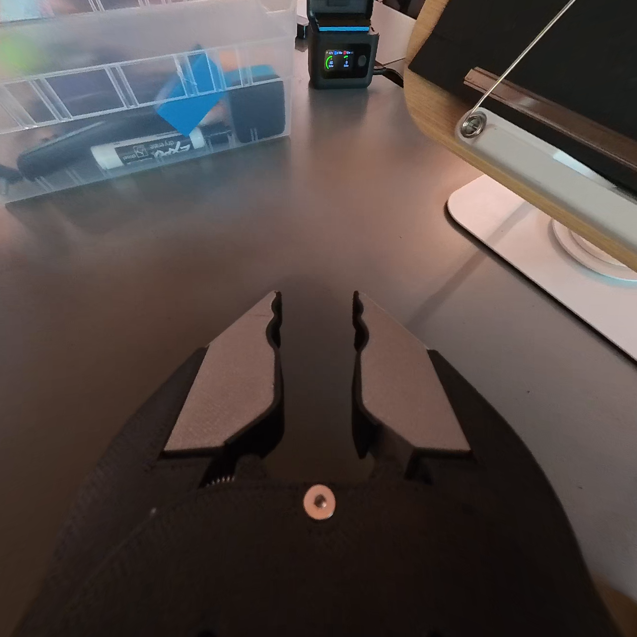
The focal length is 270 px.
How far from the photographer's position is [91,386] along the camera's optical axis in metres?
0.162

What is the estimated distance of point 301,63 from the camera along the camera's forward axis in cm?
36.1

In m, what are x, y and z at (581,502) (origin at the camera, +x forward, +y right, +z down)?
(0.142, 0.140, 0.098)

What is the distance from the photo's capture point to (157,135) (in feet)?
0.766

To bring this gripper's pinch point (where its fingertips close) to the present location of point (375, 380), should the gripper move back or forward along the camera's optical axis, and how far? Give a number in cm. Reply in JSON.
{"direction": "back", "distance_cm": 7.2}

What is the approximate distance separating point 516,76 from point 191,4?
0.204m

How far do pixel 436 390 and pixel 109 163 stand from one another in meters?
0.313

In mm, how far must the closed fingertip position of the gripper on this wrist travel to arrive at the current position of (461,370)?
107

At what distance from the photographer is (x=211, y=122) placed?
0.798ft

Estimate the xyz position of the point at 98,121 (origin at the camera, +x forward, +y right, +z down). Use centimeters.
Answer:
(20.7, -17.1, -15.3)

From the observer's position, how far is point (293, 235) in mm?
223

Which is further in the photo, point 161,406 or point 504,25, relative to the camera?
point 504,25

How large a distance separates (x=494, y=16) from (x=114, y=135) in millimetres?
270

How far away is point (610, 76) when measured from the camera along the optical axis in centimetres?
11.5

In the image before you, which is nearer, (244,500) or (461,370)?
(244,500)

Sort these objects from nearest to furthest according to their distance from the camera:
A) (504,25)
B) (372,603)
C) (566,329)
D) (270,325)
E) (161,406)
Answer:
1. (372,603)
2. (161,406)
3. (270,325)
4. (504,25)
5. (566,329)

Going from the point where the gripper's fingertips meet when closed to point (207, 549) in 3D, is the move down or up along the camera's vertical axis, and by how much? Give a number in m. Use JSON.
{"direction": "down", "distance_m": 0.052}

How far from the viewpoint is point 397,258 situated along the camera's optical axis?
0.704 feet

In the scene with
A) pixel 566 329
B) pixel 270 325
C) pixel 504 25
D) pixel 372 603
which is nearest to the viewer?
pixel 372 603

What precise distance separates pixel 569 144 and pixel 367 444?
165 millimetres

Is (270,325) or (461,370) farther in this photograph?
(461,370)

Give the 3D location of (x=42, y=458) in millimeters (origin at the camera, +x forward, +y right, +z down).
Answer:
(144, -148, 75)

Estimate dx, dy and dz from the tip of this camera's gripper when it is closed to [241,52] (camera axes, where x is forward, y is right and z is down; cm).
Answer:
(5.4, -6.0, -19.2)

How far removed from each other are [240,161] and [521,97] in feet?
0.742

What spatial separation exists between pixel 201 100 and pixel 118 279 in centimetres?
16.4

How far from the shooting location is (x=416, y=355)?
0.091 meters

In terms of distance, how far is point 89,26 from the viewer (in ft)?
0.542
